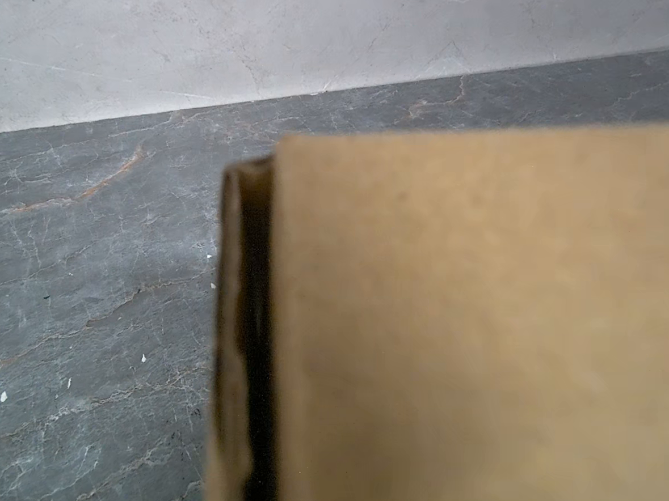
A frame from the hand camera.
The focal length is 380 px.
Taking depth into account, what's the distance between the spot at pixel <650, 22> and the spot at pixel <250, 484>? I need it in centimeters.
65.8
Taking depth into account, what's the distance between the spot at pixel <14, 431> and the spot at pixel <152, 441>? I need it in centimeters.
7.0
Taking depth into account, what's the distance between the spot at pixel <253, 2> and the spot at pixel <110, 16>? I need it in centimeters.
13.2
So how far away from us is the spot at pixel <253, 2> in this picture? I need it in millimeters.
358
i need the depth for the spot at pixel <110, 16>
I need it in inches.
12.6
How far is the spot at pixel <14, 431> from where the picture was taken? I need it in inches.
6.3
